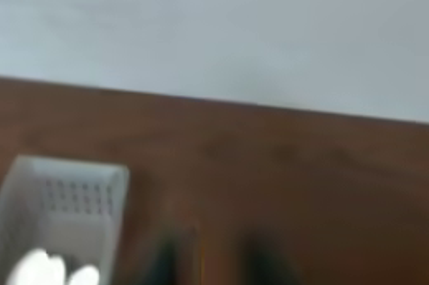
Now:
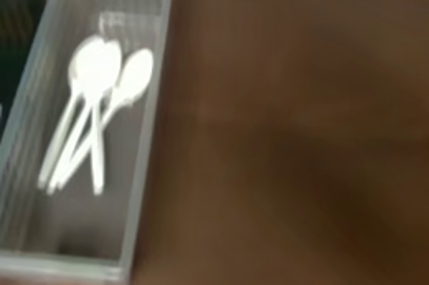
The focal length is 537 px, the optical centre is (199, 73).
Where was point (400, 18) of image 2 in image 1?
[363, 226]
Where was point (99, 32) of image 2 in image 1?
[45, 242]
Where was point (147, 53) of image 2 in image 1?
[92, 271]
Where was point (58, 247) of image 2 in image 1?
out of view
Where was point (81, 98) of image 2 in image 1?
out of view
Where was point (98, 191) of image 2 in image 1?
out of view
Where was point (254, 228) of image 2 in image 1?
out of view
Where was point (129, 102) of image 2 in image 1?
out of view
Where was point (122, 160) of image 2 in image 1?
out of view
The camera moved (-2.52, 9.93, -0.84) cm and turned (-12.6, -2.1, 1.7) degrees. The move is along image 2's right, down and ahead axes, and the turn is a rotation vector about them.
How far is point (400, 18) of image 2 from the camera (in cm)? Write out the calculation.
Same point in image 1: (363, 226)
Lens distortion: small
With the camera's turn undone = (363, 226) rotated by (12.6, 2.1, -1.7) degrees = (381, 100)
Shift in y = 100 - 18 = 82 px
Pixels from centre = 100 - 73 = 27 px
Depth = (focal length * move down - pixels from centre * move ahead) / shift = (537 * 9.93 - 27 * (-0.84)) / 82 = (5332.41 - (-22.68)) / 82 = 5355.09 / 82 = 65.3 cm
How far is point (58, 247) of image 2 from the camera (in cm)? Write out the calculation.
Same point in image 1: out of view, so can't triangulate
Depth by eye: about 48.9 cm
